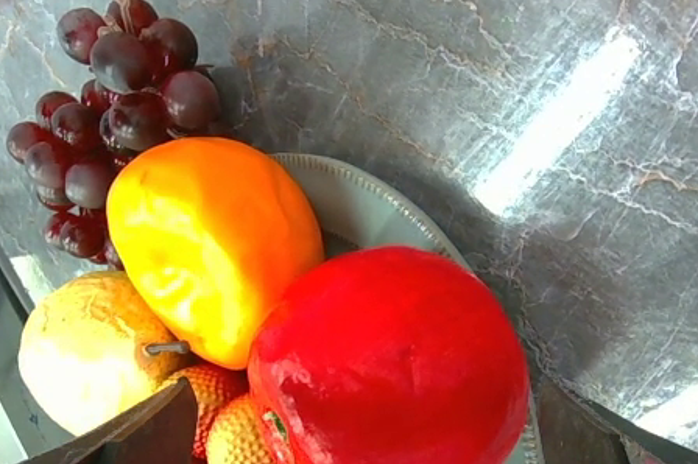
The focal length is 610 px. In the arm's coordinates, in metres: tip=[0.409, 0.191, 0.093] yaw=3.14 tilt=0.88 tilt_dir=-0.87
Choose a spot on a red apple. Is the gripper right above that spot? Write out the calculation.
Red apple: at (401, 362)
Where the gripper would land: (366, 400)
Error right in the picture ≈ 0.005 m
Error up in the picture ≈ 0.009 m
Picture right, in the arm's axes = (cos(yaw), sin(yaw)) = (cos(3.14), sin(3.14)) = (-1.000, 0.002)
Picture up, in the arm's axes = (-sin(yaw), cos(yaw)) = (-0.002, -1.000)
Move = error right × picture right + error up × picture up = 0.005 × (-1.000, 0.002) + 0.009 × (-0.002, -1.000) = (-0.005, -0.009) m
Target = tip + move = (0.409, 0.191) + (-0.005, -0.009) = (0.404, 0.182) m
Length of the move = √((-0.005)² + (-0.009)²) = 0.010 m
Lined up (within 0.02 m)? 0.010 < 0.02, so yes
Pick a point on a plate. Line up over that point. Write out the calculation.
Plate: at (393, 209)
Where the gripper would land: (366, 400)
Error right in the picture ≈ -0.035 m, after correcting for the viewing angle (in raw pixels, the point is right of the landing spot)
Error up in the picture ≈ 0.042 m
Picture right, in the arm's axes = (cos(yaw), sin(yaw)) = (cos(3.14), sin(3.14)) = (-1.000, 0.002)
Picture up, in the arm's axes = (-sin(yaw), cos(yaw)) = (-0.002, -1.000)
Move = error right × picture right + error up × picture up = -0.035 × (-1.000, 0.002) + 0.042 × (-0.002, -1.000) = (0.035, -0.042) m
Target = tip + move = (0.409, 0.191) + (0.035, -0.042) = (0.444, 0.149) m
Length of the move = √(0.035² + (-0.042)²) = 0.055 m
Lined up before the move (within 0.02 m)? 0.055 ≥ 0.02, so no
